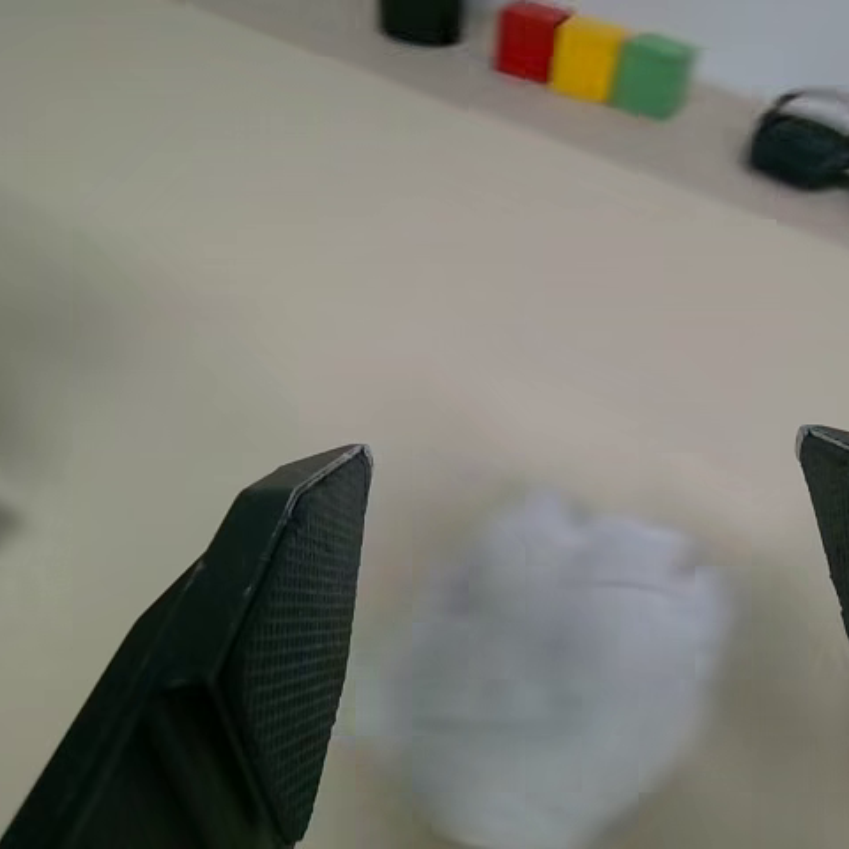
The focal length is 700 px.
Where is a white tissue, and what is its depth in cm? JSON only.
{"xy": [538, 697], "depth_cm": 13.8}
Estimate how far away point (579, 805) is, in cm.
13.2
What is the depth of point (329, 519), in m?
0.084
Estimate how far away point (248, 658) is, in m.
0.061
